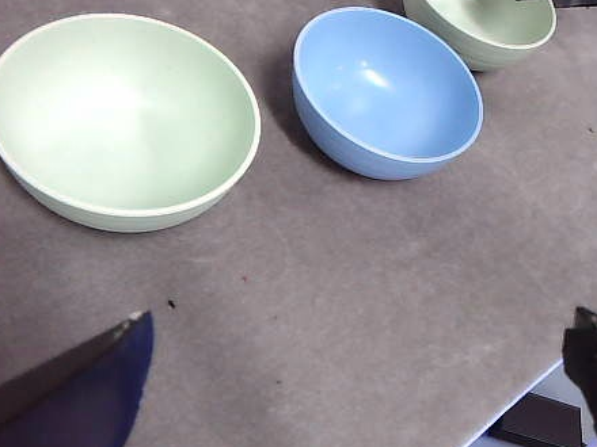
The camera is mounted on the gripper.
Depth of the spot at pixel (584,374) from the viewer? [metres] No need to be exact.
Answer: 0.10
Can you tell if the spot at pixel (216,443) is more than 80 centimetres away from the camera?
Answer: nope
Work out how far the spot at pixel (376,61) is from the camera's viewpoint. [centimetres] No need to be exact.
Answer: 47
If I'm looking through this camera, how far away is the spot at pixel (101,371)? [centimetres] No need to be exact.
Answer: 10
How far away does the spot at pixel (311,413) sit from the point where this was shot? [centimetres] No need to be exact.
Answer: 34
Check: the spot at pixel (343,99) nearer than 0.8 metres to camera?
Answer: yep
